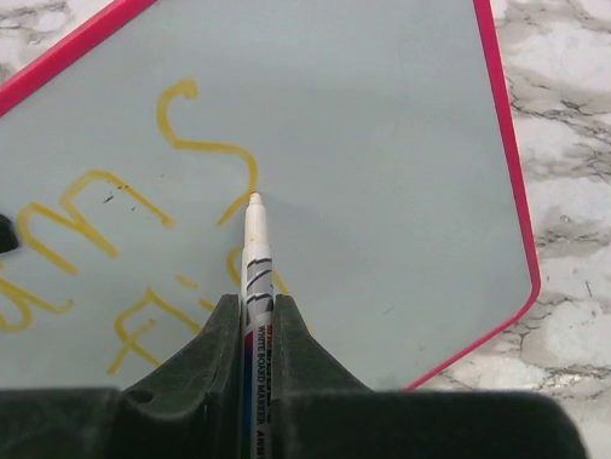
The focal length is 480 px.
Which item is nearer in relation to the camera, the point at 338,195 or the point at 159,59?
the point at 159,59

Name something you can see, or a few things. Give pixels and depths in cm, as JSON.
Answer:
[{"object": "white marker", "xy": [255, 279], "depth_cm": 14.6}]

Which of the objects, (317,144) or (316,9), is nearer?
(316,9)

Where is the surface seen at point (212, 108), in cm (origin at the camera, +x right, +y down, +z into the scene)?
(-3.1, -4.0, 15.7)

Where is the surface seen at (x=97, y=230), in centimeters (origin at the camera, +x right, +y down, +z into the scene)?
(-7.5, 0.0, 16.6)

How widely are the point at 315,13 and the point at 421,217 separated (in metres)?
0.110

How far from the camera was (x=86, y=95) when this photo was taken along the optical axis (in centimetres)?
14.1

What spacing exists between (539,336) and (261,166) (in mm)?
256

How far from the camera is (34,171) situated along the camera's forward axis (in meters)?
0.147

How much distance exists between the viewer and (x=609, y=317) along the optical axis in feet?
1.079

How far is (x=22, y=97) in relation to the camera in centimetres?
13.5

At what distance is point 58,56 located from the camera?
13.3 centimetres

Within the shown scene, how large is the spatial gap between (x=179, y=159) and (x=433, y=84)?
3.97 inches

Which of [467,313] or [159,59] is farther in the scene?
[467,313]

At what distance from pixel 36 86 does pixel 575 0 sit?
0.430m

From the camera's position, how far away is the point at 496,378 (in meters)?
0.329

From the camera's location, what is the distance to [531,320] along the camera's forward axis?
1.105 feet

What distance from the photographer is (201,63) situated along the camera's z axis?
148 mm
